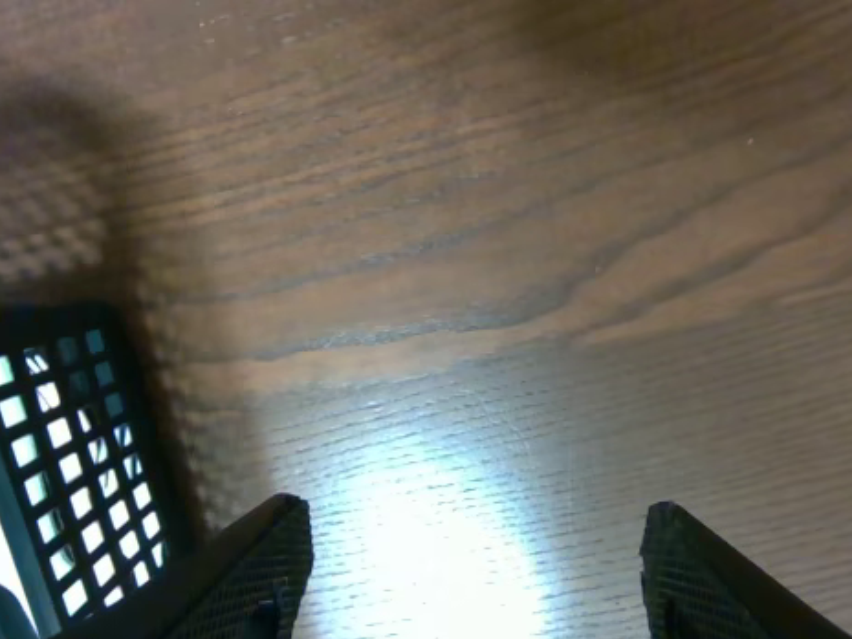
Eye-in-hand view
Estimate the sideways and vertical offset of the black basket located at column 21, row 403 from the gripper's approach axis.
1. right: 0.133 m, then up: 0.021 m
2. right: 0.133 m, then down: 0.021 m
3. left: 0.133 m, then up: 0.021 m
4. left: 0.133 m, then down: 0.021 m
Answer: 4.
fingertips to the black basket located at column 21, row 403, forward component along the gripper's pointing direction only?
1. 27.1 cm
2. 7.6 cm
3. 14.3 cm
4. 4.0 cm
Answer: 2.
